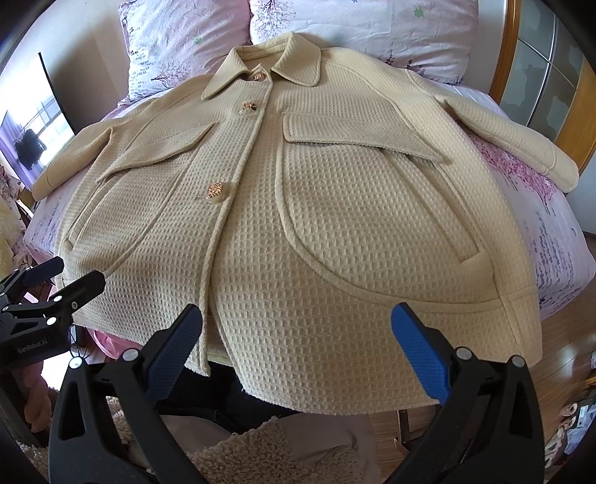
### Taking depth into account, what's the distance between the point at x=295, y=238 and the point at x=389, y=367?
Around 10.1 centimetres.

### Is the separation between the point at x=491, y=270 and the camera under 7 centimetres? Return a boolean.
False

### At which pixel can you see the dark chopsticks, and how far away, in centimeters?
I can't see the dark chopsticks here.

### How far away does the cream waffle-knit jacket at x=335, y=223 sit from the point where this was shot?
It's roughly 15.0 centimetres from the lens.

